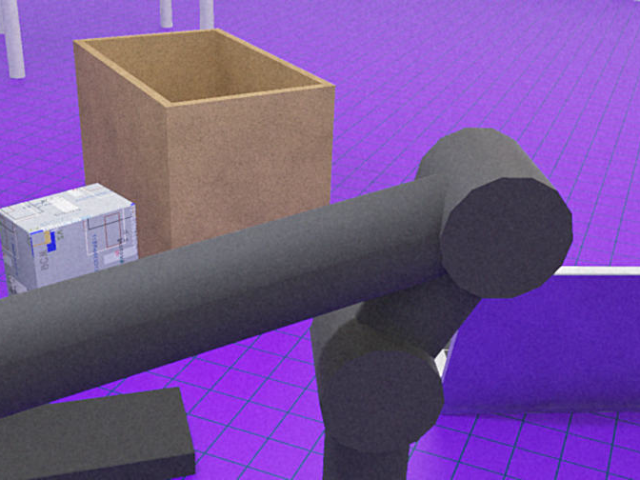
Prompt: What's the length of the vector from the laptop at (619, 344) to the box at (74, 442)?
A) 221.0 centimeters
B) 45.7 centimeters
C) 100.5 centimeters
D) 20.8 centimeters
Response: B)

Prompt: For this image, determine the depth of the box at (74, 442).
A) 37.9 centimeters
B) 130.9 centimeters
C) 70.4 centimeters
Response: C)

Prompt: Camera distance of the spot at (42, 18)?
A) 410.8 centimeters
B) 217.0 centimeters
Response: B)

Prompt: Based on this photo, what's the distance between the spot at (457, 384) and the spot at (116, 0)?
A) 94.3 centimeters
B) 196.1 centimeters
Response: B)

Prompt: Give the depth of the laptop at (619, 344) relative to the camera.
A) 35.7 centimeters
B) 72.0 centimeters
Response: B)

Prompt: Compute the depth of the spot at (224, 158) in camera coordinates.
A) 92.4 centimeters
B) 55.5 centimeters
Response: A)

Prompt: The spot at (475, 104): more than 300 centimeters from the lens or not?
A) No
B) Yes
Response: A)

